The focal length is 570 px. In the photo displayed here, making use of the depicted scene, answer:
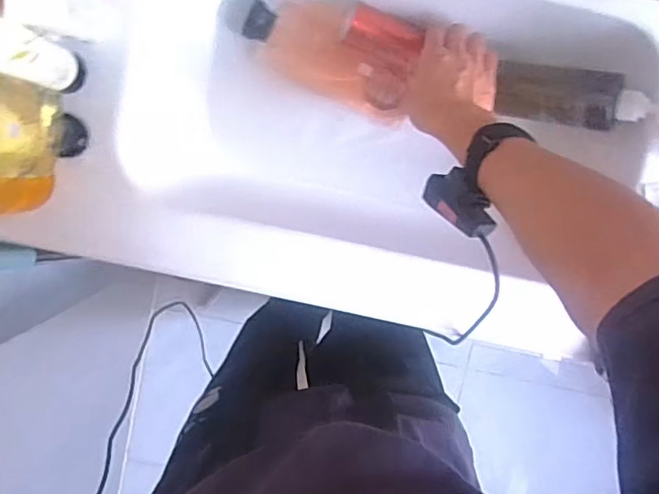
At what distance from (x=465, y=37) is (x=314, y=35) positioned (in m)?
0.170

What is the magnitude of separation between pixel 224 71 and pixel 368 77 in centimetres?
16.8

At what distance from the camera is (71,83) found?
21.98 inches

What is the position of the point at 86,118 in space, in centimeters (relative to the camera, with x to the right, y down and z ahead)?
(-24.5, -13.1, 58.6)

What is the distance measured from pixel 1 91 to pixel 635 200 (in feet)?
1.630

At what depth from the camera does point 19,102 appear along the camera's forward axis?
50.2cm

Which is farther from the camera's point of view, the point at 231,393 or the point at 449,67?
the point at 231,393

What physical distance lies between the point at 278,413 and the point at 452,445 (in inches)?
6.80

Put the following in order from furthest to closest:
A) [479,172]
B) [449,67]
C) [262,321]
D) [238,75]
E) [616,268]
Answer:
1. [262,321]
2. [238,75]
3. [449,67]
4. [479,172]
5. [616,268]

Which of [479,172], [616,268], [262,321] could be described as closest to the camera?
[616,268]

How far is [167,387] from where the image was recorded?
1.509 meters

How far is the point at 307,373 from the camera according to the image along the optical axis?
63.0cm

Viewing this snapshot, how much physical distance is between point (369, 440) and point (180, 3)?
0.508m

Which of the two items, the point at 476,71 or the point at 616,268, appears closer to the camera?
the point at 616,268

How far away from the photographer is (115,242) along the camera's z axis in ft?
2.005

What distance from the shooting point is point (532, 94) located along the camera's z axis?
62.1cm

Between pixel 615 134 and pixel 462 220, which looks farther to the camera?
pixel 615 134

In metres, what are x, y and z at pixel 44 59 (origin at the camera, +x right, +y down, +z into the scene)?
(-0.244, -0.161, 0.496)

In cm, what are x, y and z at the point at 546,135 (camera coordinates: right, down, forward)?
(25.0, -12.9, 65.2)

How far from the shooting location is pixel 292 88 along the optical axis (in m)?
0.681

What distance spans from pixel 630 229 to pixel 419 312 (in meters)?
0.298

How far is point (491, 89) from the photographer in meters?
0.584

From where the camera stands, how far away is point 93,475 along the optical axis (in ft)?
4.412
